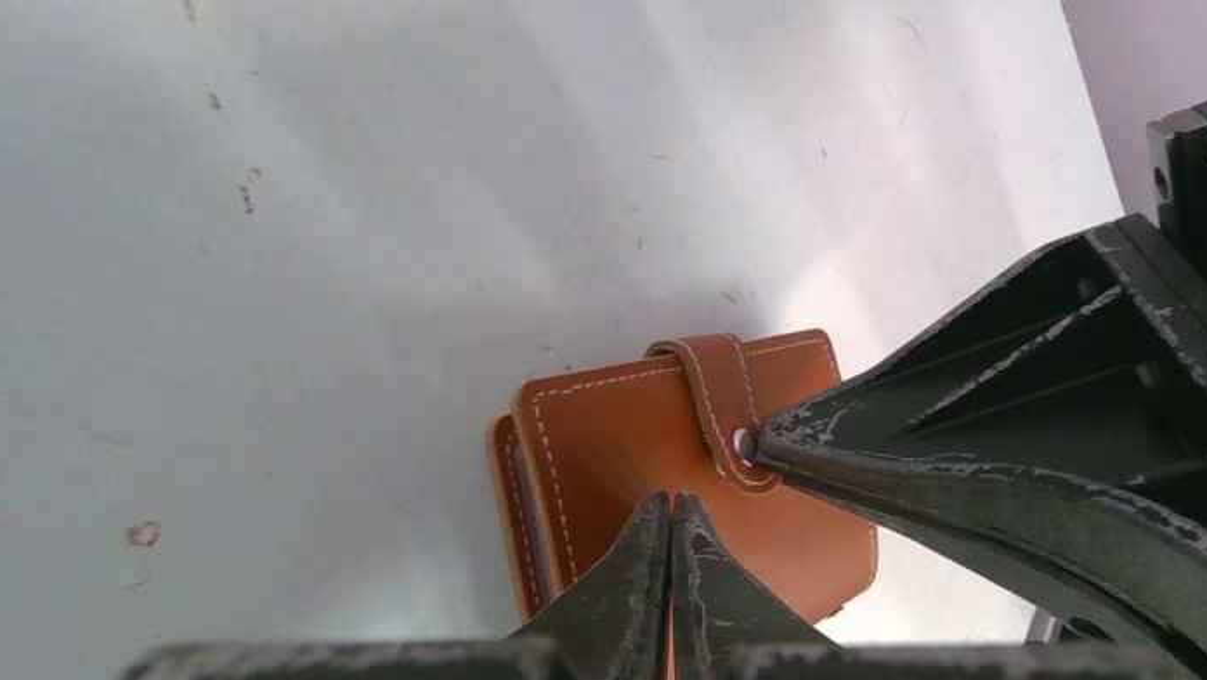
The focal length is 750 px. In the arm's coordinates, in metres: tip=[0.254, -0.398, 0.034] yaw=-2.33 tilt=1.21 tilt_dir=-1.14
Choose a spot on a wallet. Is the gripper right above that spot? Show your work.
Wallet: at (621, 432)
Where the gripper would land: (670, 507)
Gap right in the image ≈ -0.008 m
Gap up in the image ≈ 0.014 m
Image right, in the arm's axes = (cos(yaw), sin(yaw)) = (cos(-2.33), sin(-2.33)) = (-0.688, -0.725)
Image up, in the arm's axes = (-sin(yaw), cos(yaw)) = (0.725, -0.688)
Move = gap right * image right + gap up * image up = -0.008 * (-0.688, -0.725) + 0.014 * (0.725, -0.688) = (0.016, -0.004) m
New position = tip + move = (0.254, -0.398) + (0.016, -0.004) = (0.270, -0.402) m
Distance to move = sqrt(0.016^2 + (-0.004)^2) = 0.016 m
Lined up (within 0.02 m)? 0.016 < 0.02, so yes
